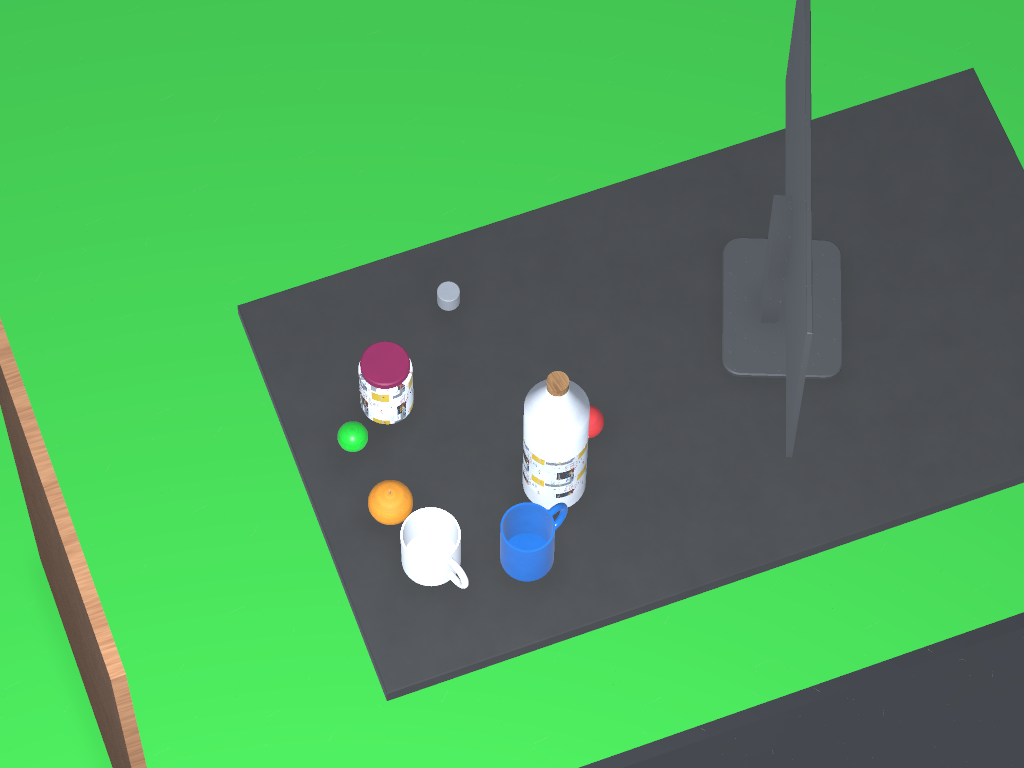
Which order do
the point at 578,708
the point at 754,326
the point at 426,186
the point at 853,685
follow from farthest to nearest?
the point at 426,186
the point at 578,708
the point at 754,326
the point at 853,685

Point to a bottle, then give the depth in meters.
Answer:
[555,441], 5.067 meters

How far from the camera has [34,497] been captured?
528.4cm

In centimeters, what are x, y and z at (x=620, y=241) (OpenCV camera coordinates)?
(15.5, -20.4, 545.2)

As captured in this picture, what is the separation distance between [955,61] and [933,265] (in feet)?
3.180

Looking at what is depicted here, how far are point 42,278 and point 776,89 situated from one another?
4.087 feet

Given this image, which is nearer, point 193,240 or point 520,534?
point 520,534

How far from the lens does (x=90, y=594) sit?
4.789 metres

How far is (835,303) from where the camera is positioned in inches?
212.52

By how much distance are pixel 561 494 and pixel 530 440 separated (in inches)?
5.69

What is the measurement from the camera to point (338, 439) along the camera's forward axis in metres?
5.280

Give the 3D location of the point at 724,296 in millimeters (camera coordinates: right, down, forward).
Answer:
(301, -124, 5402)

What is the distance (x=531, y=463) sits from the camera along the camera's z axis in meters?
5.162

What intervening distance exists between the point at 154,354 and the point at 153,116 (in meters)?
0.440

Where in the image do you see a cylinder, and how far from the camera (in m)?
(448,295), 5.377 m

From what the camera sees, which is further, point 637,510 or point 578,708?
point 578,708

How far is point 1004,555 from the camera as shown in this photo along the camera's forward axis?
5.925 metres

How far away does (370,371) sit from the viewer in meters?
5.219

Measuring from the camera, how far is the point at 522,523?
5213 millimetres
